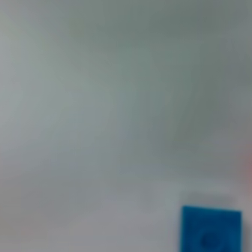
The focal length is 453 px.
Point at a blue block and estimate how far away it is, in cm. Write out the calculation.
Position in the image: (211, 232)
Edge pixels: (181, 232), (241, 232)
Apparent size = 241 - 181 = 60 px
Physical size ~ 3.4 cm
Distance = focal length * physical size / apparent size = 453 * 3.4 / 60 = 25.7 cm
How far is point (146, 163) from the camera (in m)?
0.27
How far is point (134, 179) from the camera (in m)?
0.27
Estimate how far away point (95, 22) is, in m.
0.29
